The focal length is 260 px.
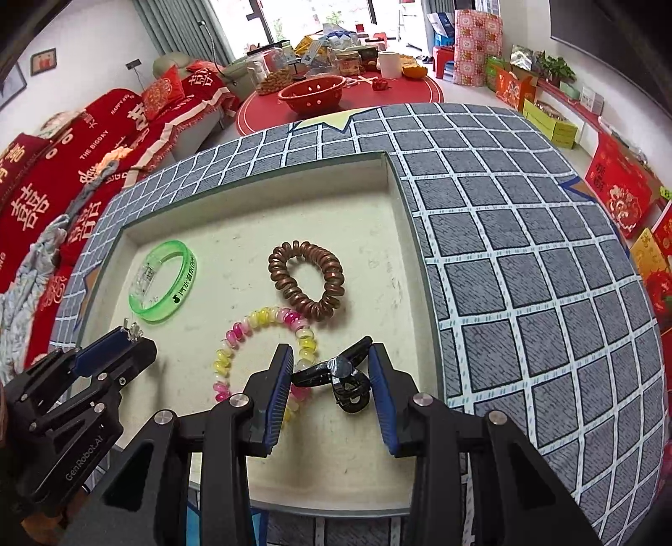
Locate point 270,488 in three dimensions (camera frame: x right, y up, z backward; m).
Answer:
(-0.032, -0.108, -0.105)

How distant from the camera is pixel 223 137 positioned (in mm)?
1643

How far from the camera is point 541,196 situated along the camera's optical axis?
0.157 metres

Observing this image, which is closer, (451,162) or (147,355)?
(147,355)

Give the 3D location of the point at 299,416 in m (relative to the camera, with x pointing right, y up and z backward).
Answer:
(-0.015, -0.067, -0.123)

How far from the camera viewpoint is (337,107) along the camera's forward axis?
1.798 ft

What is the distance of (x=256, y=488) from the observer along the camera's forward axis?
0.347ft

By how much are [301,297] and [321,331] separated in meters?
0.022

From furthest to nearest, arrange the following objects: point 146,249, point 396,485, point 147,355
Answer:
point 146,249, point 147,355, point 396,485

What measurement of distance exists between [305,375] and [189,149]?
168.2cm

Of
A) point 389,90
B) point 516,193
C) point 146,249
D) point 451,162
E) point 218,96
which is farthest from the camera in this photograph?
point 218,96

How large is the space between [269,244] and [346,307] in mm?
79

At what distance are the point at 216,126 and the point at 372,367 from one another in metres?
2.207

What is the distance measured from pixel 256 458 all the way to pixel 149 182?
449 millimetres

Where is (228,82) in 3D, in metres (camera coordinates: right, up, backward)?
(-0.842, 1.715, -1.530)

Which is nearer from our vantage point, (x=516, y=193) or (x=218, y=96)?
(x=516, y=193)

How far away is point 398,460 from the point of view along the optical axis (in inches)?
4.04

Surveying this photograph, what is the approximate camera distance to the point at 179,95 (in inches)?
49.76

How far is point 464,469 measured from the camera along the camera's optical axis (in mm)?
90

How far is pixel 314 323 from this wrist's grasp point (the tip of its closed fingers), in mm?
26

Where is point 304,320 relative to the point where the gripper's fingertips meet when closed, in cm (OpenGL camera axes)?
(-1.5, 1.8, -1.3)

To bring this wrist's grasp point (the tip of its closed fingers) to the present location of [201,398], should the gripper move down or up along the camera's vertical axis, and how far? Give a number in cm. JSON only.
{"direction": "down", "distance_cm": 3.3}

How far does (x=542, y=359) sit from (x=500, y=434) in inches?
3.53

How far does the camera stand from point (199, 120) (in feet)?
4.147

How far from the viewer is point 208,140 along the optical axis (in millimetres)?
1598

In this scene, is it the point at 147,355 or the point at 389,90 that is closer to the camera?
the point at 147,355

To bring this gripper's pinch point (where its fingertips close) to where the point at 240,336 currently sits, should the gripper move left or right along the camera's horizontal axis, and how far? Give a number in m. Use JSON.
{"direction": "left", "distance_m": 0.054}
